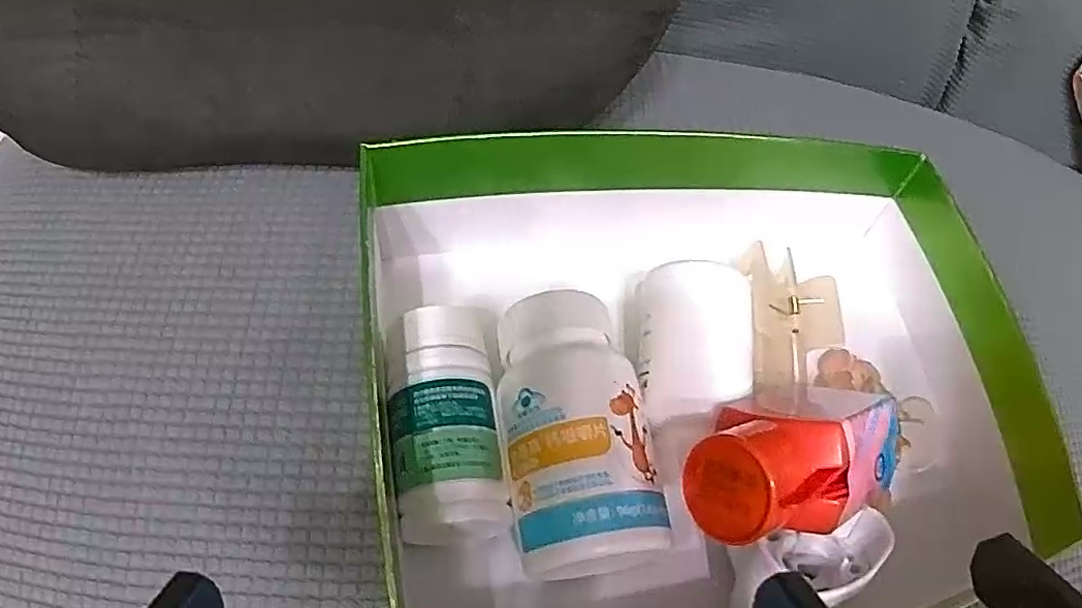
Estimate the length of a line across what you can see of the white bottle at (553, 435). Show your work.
Physical size ≈ 4.7 cm
Edge pixels: (504, 444), (645, 420)
Size in the image = sqrt((645 - 504)^2 + (444 - 420)^2) = 143 px
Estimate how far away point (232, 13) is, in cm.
23.4
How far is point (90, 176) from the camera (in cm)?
29.0
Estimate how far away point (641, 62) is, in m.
0.253
